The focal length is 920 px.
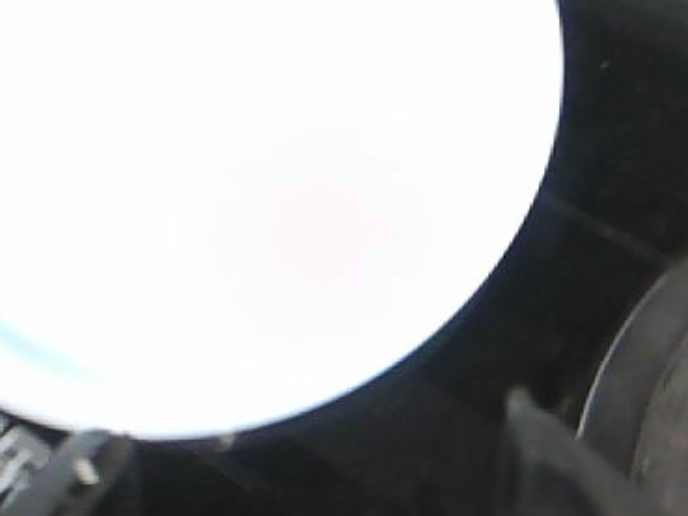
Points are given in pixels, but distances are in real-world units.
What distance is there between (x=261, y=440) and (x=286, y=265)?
4.4 cm

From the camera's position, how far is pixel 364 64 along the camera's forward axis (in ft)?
0.820

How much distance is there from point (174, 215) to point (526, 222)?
91 millimetres

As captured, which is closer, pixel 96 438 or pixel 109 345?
pixel 96 438

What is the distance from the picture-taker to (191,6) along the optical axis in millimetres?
257

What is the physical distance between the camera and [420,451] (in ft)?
0.729

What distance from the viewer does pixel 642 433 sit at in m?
0.213

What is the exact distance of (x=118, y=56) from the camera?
0.252 metres

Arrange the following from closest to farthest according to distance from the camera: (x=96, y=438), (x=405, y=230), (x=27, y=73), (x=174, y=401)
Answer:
(x=96, y=438), (x=174, y=401), (x=405, y=230), (x=27, y=73)

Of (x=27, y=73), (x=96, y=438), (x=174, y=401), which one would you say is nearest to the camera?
(x=96, y=438)

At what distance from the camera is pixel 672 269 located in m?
0.229

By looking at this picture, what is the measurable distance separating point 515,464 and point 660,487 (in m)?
0.120

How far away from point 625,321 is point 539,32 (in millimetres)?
75

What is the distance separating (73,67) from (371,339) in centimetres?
11.5

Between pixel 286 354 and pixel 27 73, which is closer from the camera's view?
pixel 286 354

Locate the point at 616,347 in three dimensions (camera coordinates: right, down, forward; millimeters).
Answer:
(65, 21, 224)

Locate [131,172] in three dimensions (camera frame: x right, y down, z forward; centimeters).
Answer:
(-5.7, -2.3, 24.2)

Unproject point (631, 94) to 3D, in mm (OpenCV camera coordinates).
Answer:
(77, -44, 250)

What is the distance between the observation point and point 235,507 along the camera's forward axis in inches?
8.61

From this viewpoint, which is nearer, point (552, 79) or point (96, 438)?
point (96, 438)

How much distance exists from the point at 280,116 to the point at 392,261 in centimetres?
5.3

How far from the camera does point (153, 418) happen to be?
20.4cm

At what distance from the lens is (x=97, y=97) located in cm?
24.8
